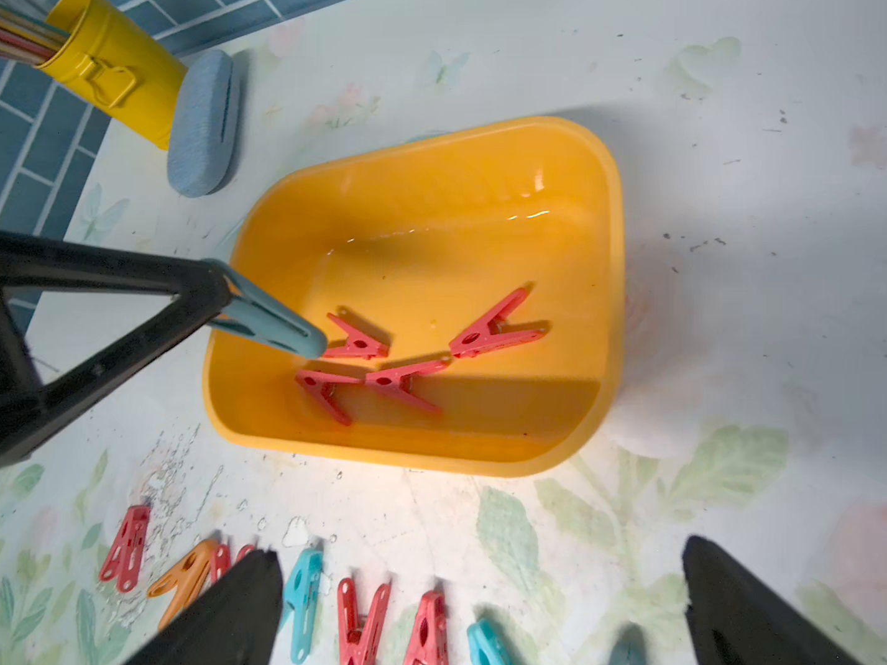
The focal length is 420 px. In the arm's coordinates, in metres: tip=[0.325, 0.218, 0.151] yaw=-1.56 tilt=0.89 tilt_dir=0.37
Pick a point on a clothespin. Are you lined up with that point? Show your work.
Clothespin: at (122, 564)
Where the gripper would land if it went straight down: (580, 522)
Gap right in the image ≈ -0.345 m
Gap up in the image ≈ -0.038 m
Image right, in the arm's axes = (cos(yaw), sin(yaw)) = (cos(-1.56), sin(-1.56)) = (0.011, -1.000)
Image up, in the arm's axes = (-sin(yaw), cos(yaw)) = (1.000, 0.011)
Move = gap right × image right + gap up × image up = -0.345 × (0.011, -1.000) + (-0.038) × (1.000, 0.011) = (-0.042, 0.345) m
Target = tip + move = (0.325, 0.218) + (-0.042, 0.345) = (0.283, 0.563) m
Length of the move = √((-0.042)² + 0.345²) = 0.348 m
Lined up (within 0.02 m)? 0.348 ≥ 0.02, so no
